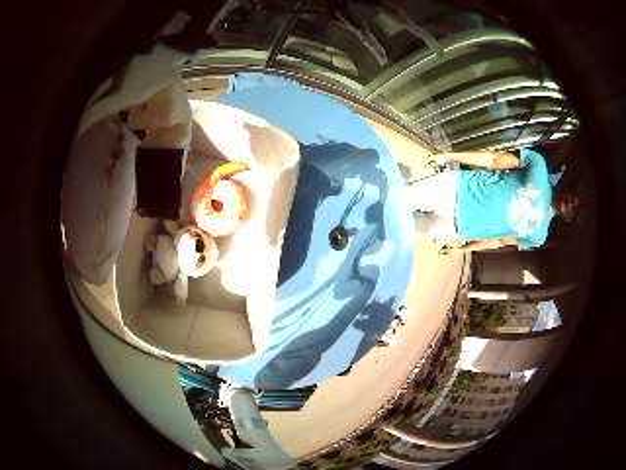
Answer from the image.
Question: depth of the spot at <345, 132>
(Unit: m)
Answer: about 0.498 m

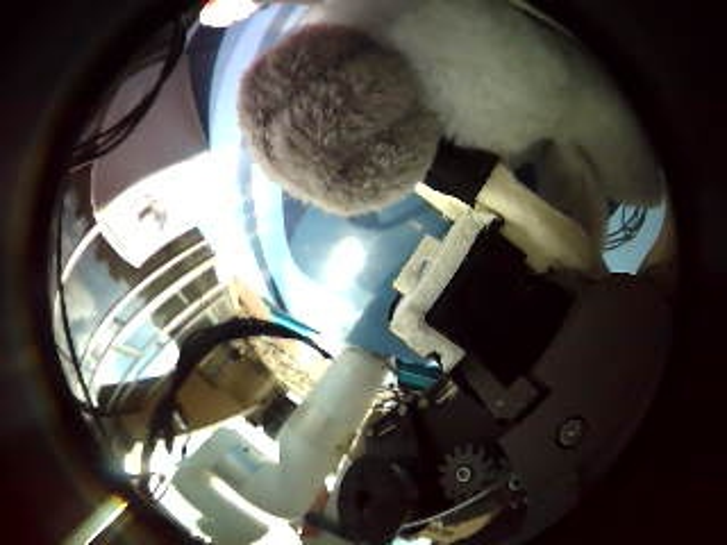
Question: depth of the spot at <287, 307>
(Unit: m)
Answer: about 0.237 m

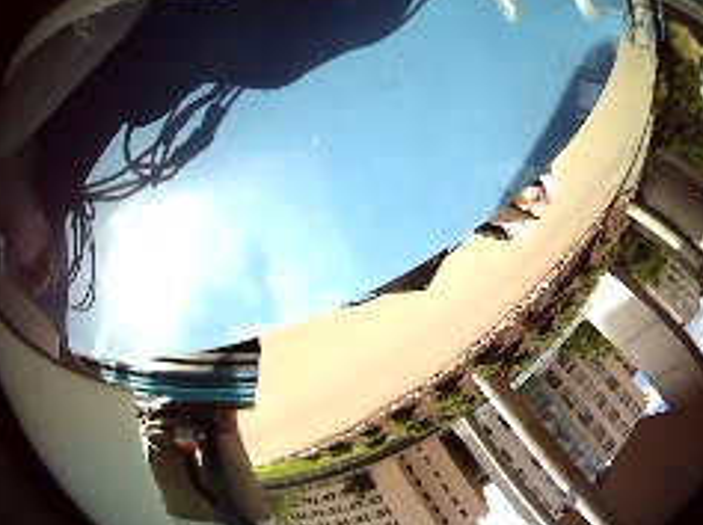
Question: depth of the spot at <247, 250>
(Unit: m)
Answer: about 0.095 m

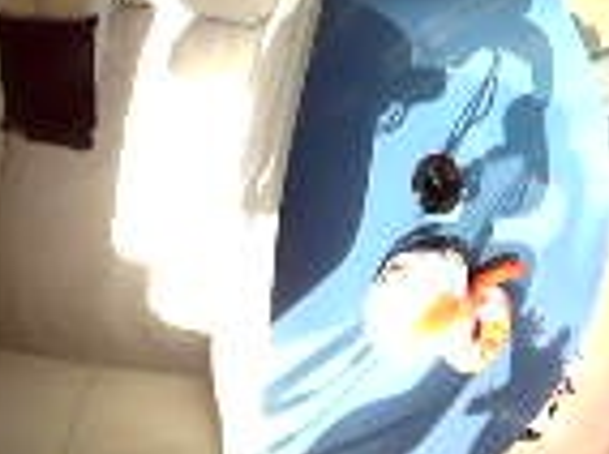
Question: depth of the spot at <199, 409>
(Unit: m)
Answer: about 0.229 m

